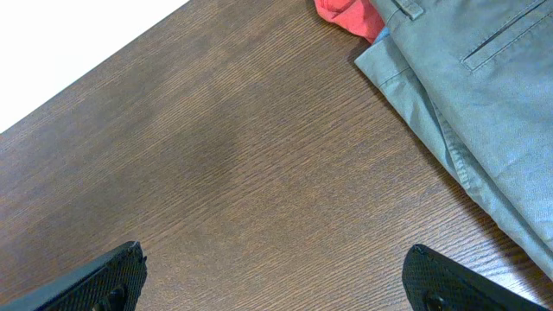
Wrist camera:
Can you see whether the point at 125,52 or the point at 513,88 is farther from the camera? The point at 125,52.
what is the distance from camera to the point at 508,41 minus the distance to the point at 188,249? -0.072 metres.
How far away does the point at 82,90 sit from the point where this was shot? 0.365 metres.
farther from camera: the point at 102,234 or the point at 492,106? The point at 102,234.
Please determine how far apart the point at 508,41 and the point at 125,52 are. 0.404 metres.
